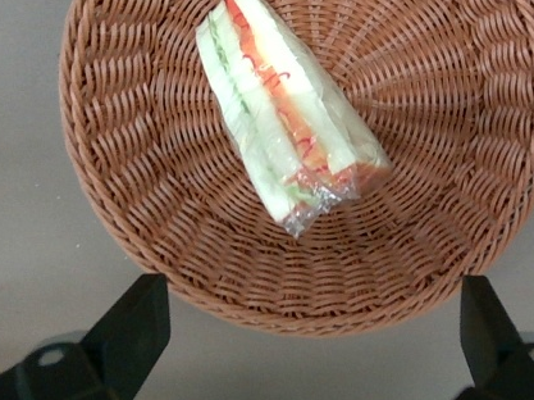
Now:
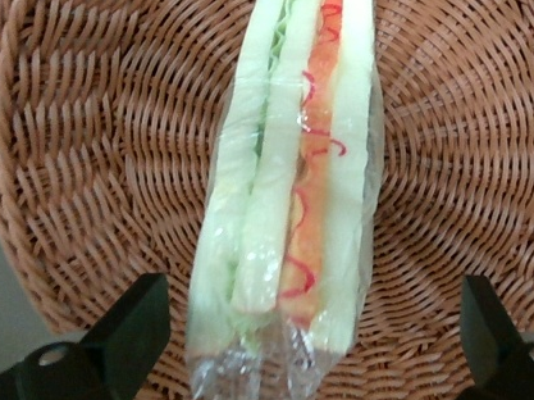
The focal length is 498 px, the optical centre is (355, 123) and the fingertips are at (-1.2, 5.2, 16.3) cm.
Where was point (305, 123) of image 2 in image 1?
[261, 79]
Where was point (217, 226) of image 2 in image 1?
[250, 158]
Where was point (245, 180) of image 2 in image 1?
[248, 127]
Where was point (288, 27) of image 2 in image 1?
[222, 43]
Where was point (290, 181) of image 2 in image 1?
[272, 109]
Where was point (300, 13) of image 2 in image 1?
[223, 31]
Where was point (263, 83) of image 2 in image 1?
[227, 79]
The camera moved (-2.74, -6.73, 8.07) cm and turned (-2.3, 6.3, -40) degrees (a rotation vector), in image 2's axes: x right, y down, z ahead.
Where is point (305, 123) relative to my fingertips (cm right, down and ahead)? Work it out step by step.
In image 1: (261, 79)
Lens distortion: small
Corrected for the turn = (261, 79) rotated by (2.3, -6.3, 40) degrees = (266, -11)
Disparity in y = -11 − 123 = -134 px
Pixels from centre = -11 − 123 = -134 px
Depth = (focal length × move down − pixels from centre × move ahead) / disparity = (498 × (-6.73) − (-134) × 8.07) / (-134) = (-3351.54 − (-1081.38)) / (-134) = -2270.16 / (-134) = 16.9 cm
Right of the camera = (x − centre x) × depth / focal length = (305 − 355) × 16.9 / 498 = -1.7 cm
Down from the camera = (y − centre y) × depth / focal length = (123 − 123) × 16.9 / 498 = 0.0 cm
From the fingertips = (right, down, depth) − fingertips = (-1.7, 0.0, 16.9) − (-1.2, 5.2, 16.3) = (-0.5, -5.2, 0.6) cm
Between the fingers? no
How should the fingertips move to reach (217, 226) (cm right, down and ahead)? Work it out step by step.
In image 1: (250, 158)
Lens distortion: small
Corrected for the turn = (250, 158) rotated by (2.3, -6.3, 40) degrees = (204, 44)
Disparity in y = 44 − 226 = -182 px
Pixels from centre = 44 − 123 = -79 px
Depth = (focal length × move down − pixels from centre × move ahead) / disparity = (498 × (-6.73) − (-79) × 8.07) / (-182) = (-3351.54 − (-637.53)) / (-182) = -2714.01 / (-182) = 14.9 cm
Right of the camera = (x − centre x) × depth / focal length = (217 − 355) × 14.9 / 498 = -4.1 cm
Down from the camera = (y − centre y) × depth / focal length = (226 − 123) × 14.9 / 498 = 3.1 cm
From the fingertips = (right, down, depth) − fingertips = (-4.1, 3.1, 14.9) − (-1.2, 5.2, 16.3) = (-2.9, -2.1, -1.4) cm
Between the fingers? no
